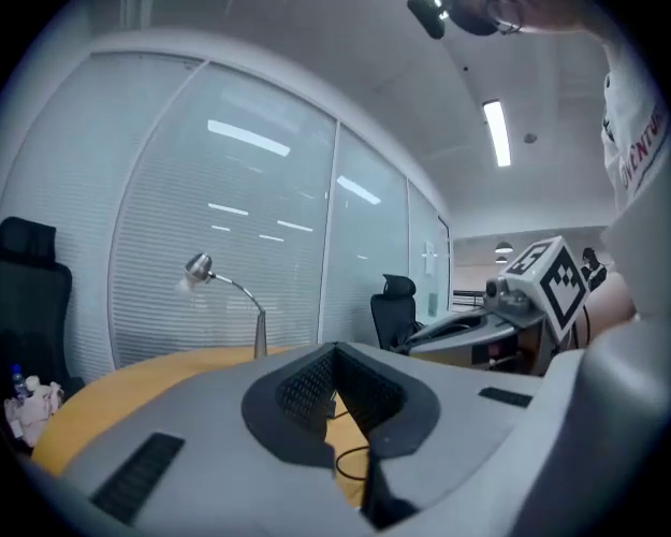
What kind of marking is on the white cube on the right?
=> The white cube has black, blocky square patterns on its faces, like printed tracking markers.
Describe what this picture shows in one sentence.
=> A fisheye view of an office with glass partition walls, black chairs, a silver desk lamp on a yellowish table, and grey gripper hardware in the foreground, with part of a person at the right.
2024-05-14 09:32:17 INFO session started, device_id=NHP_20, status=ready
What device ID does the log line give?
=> The log line gives the device ID as NHP_20.
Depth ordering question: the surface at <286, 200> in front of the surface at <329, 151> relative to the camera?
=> yes
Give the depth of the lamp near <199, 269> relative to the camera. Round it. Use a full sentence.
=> In camera coordinates, the lamp near <199, 269> has a depth of 31 centimeters.
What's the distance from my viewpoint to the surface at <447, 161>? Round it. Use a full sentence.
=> The camera is separated from the surface at <447, 161> by 214 centimeters.
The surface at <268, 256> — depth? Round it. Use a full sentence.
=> The depth of the surface at <268, 256> is 78 centimeters.
